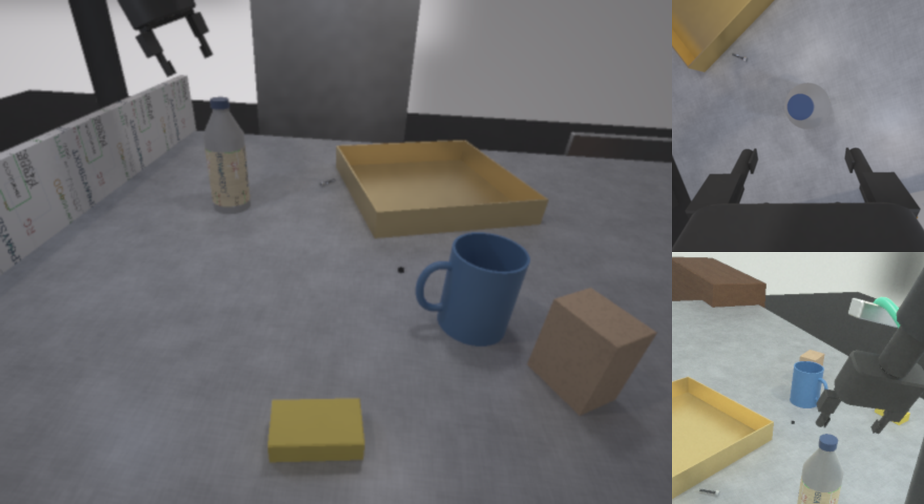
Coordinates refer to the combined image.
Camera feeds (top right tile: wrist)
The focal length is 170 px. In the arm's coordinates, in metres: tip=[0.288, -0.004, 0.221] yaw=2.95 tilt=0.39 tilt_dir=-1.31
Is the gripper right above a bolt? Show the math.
Bolt: at (739, 57)
Going straight down, the gripper lands at: (819, 123)
Gap right in the picture ≈ -0.180 m
Gap up in the picture ≈ 0.152 m
Picture right, in the arm's axes = (cos(yaw), sin(yaw)) = (cos(2.95), sin(2.95)) = (-0.982, 0.190)
Picture up, in the arm's axes = (-sin(yaw), cos(yaw)) = (-0.190, -0.982)
Move = gap right * picture right + gap up * picture up = -0.180 * (-0.982, 0.190) + 0.152 * (-0.190, -0.982) = (0.148, -0.183) m
Goal = tip + move = (0.288, -0.004) + (0.148, -0.183) = (0.436, -0.187) m
Distance to move = sqrt(0.148^2 + (-0.183)^2) = 0.235 m
Lined up (within 0.02 m)? 0.235 >= 0.02, so no
